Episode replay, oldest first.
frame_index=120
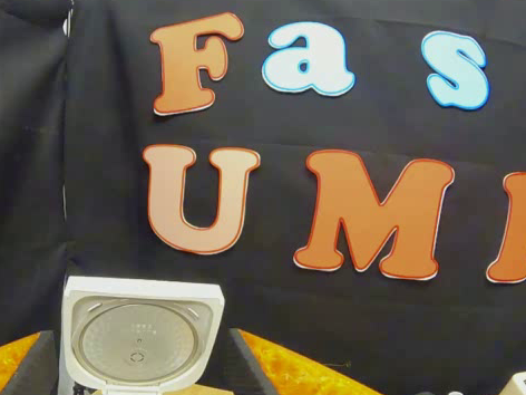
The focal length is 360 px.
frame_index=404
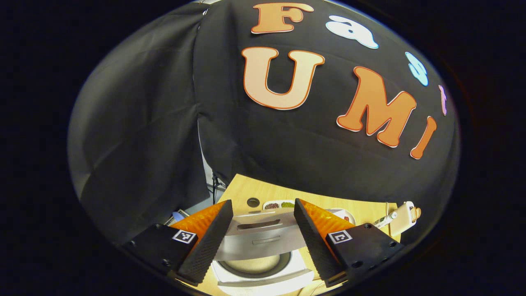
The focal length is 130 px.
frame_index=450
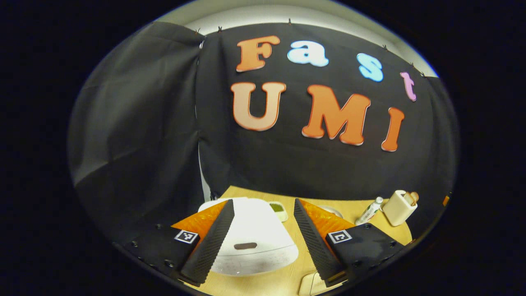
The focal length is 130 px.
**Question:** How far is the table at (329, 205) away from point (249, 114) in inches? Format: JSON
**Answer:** {"value_in": 28.9}

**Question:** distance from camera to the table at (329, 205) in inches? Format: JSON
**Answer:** {"value_in": 23.9}

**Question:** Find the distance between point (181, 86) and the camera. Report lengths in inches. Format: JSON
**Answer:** {"value_in": 24.2}

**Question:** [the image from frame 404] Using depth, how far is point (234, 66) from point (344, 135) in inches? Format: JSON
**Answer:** {"value_in": 23.0}

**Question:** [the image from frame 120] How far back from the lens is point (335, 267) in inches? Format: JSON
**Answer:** {"value_in": 32.7}

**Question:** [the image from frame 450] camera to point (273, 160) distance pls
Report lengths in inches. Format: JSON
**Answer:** {"value_in": 29.5}

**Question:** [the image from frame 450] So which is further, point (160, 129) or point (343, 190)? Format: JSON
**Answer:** {"value": "point (343, 190)"}

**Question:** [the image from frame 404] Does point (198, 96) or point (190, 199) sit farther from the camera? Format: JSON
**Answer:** {"value": "point (190, 199)"}

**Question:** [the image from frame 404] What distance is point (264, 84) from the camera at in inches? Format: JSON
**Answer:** {"value_in": 18.1}

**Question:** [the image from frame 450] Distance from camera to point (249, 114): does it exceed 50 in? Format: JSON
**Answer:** {"value": false}

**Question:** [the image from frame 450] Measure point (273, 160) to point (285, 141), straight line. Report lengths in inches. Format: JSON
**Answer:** {"value_in": 5.8}

